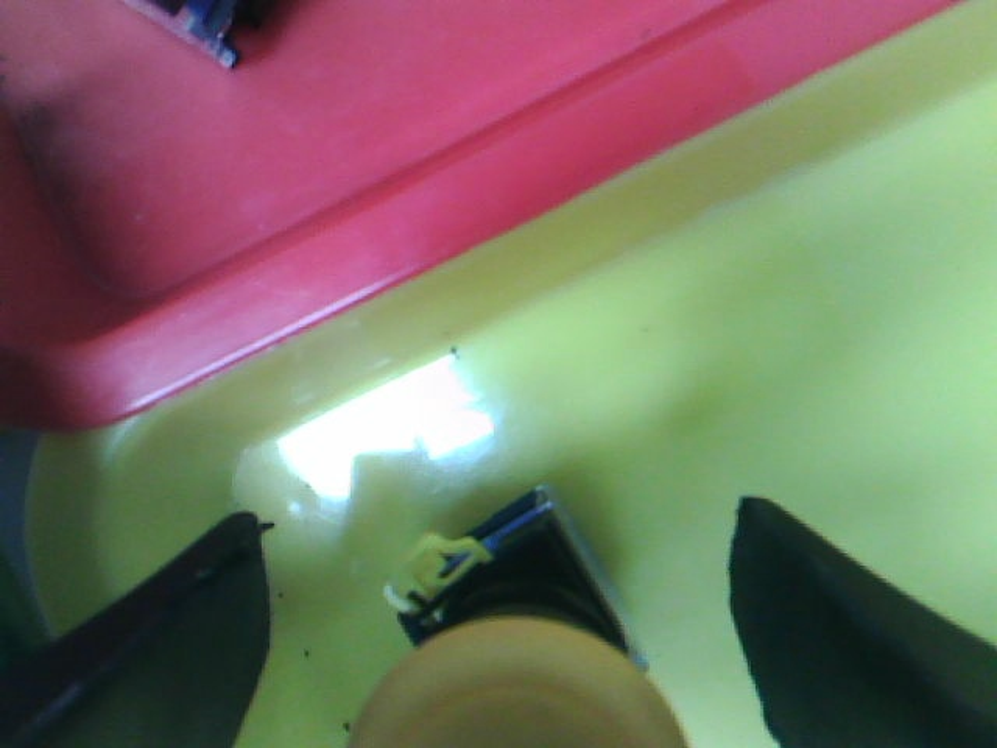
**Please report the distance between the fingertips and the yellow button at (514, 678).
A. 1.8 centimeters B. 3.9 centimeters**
B. 3.9 centimeters

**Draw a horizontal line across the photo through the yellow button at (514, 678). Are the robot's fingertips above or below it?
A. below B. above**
B. above

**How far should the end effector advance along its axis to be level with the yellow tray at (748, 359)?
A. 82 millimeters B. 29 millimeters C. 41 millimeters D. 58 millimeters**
C. 41 millimeters

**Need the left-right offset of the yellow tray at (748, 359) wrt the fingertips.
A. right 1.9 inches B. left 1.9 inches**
A. right 1.9 inches

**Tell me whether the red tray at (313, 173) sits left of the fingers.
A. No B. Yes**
B. Yes

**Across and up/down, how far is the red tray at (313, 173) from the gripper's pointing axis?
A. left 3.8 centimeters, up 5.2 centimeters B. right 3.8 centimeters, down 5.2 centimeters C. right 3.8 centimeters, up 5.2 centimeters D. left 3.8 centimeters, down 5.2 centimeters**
A. left 3.8 centimeters, up 5.2 centimeters

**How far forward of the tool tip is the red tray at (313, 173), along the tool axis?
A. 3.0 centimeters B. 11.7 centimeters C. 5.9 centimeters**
C. 5.9 centimeters

